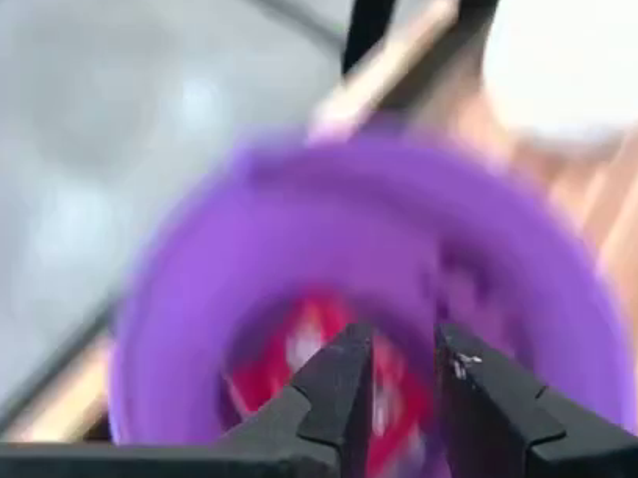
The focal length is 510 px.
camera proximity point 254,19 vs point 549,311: point 549,311
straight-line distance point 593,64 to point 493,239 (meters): 0.125
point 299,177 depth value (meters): 0.190
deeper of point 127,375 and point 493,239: point 493,239
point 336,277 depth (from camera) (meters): 0.244
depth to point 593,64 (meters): 0.242
